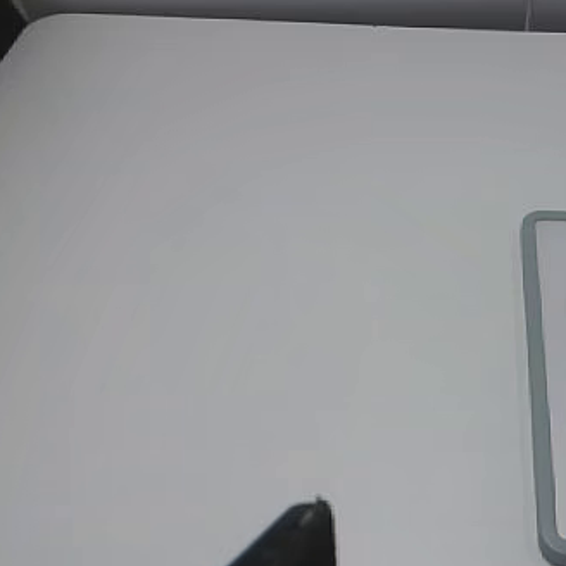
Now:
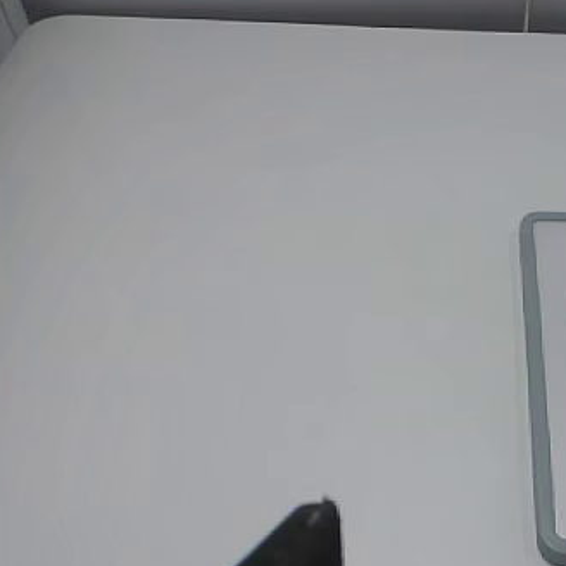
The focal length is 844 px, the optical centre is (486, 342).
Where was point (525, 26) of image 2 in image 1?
[526, 25]
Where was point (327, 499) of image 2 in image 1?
[320, 499]
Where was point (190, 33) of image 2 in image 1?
[190, 32]
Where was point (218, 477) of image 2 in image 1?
[218, 477]
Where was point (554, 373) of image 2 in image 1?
[556, 373]
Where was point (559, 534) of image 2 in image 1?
[561, 534]
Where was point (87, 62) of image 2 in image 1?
[87, 62]
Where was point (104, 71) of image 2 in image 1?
[104, 70]
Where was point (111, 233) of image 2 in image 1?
[111, 233]
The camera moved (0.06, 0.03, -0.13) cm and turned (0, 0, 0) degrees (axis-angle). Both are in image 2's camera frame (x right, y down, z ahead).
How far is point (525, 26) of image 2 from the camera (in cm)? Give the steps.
In image 1: (526, 25)
Lens distortion: small
Without the rotation = (526, 25) rotated by (0, 0, 0) degrees = (526, 25)
Disparity in x = 526 − 525 = 1 px, too small to triangulate
Depth ≈ 70.9 cm
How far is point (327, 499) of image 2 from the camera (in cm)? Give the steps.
In image 1: (320, 499)
Lens distortion: small
Without the rotation = (320, 499) rotated by (0, 0, 0) degrees = (320, 499)
Disparity in x = 320 − 327 = -7 px, too small to triangulate
Depth ≈ 39.2 cm
